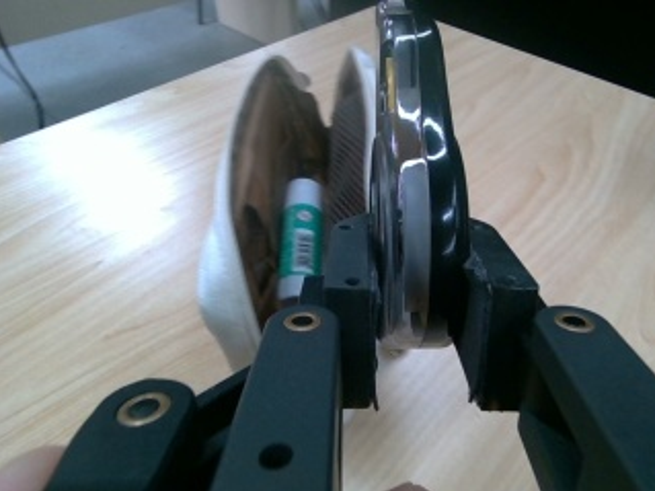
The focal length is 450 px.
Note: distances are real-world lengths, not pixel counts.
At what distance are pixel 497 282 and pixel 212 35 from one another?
2277 millimetres

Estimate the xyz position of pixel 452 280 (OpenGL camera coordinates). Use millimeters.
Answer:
(25, -7, -85)

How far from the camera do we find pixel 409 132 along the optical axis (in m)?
0.085

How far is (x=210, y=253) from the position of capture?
0.169 meters

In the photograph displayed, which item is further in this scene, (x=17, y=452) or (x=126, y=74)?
(x=126, y=74)

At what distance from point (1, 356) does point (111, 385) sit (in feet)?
0.224

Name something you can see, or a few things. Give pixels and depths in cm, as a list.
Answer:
- green-and-white tube (300, 237): 26.4 cm

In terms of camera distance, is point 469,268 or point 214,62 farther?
point 214,62

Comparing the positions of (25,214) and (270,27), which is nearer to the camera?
(25,214)

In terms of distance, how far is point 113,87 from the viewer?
173.9 cm

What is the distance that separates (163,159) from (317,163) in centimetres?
13.8

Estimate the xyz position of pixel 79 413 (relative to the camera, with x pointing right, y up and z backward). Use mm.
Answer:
(-124, -84, -233)

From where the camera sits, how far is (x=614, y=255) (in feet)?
0.951

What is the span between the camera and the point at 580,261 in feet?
0.942

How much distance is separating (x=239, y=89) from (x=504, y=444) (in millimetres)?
396

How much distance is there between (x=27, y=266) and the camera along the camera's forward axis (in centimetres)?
30.3

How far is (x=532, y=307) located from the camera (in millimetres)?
75

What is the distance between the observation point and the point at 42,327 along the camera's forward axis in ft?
0.883
